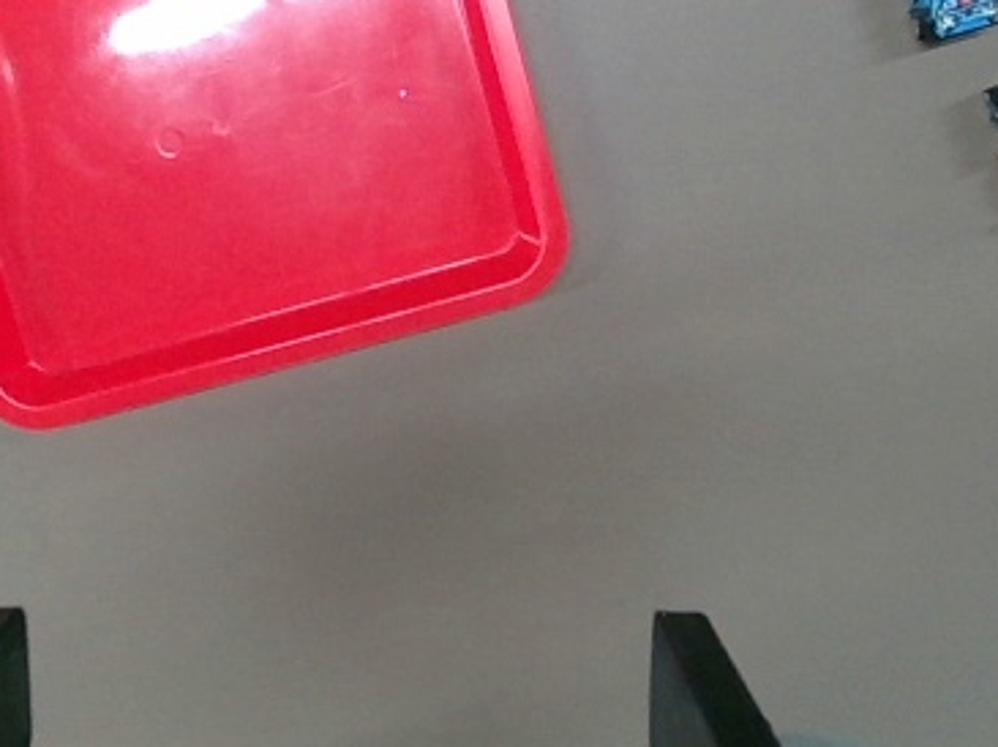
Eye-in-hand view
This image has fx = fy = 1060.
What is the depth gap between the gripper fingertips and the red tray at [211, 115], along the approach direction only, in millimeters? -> 422 mm
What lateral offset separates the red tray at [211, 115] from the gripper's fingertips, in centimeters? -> left: 9.8 cm
